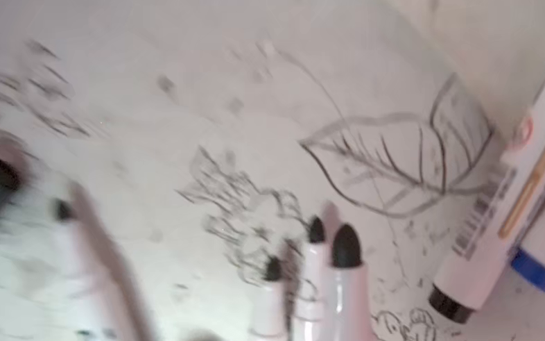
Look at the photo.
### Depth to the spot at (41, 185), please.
about 14.9 centimetres

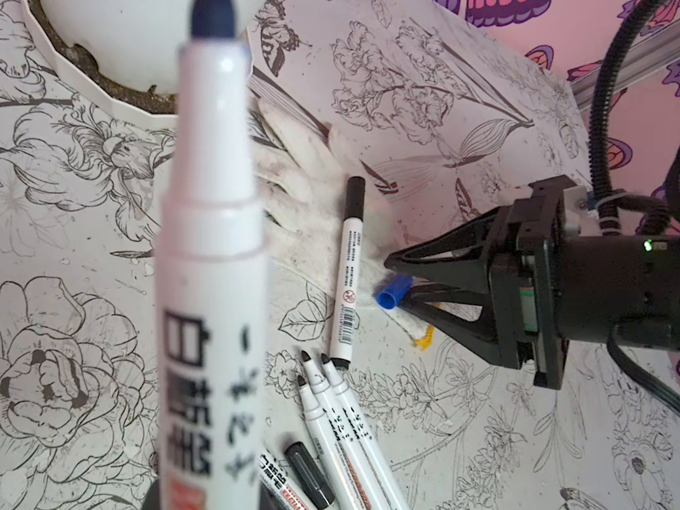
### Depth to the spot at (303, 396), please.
about 28.0 centimetres

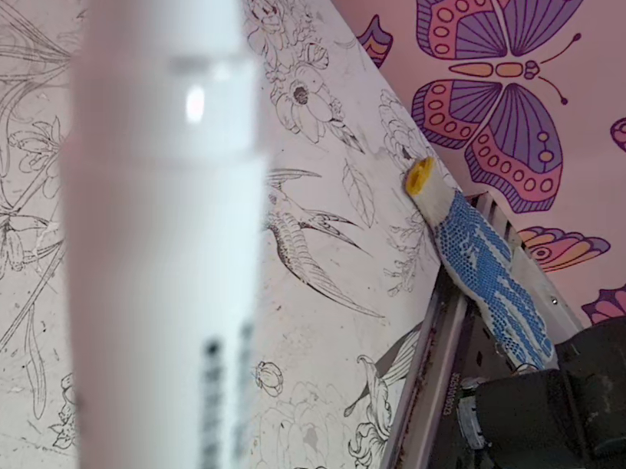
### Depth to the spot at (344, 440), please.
about 33.9 centimetres

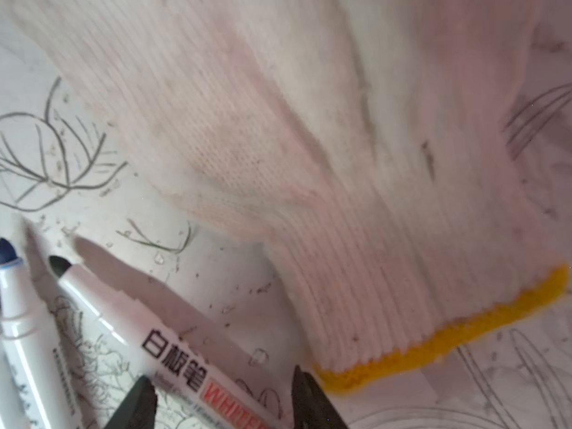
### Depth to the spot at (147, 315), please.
about 8.2 centimetres

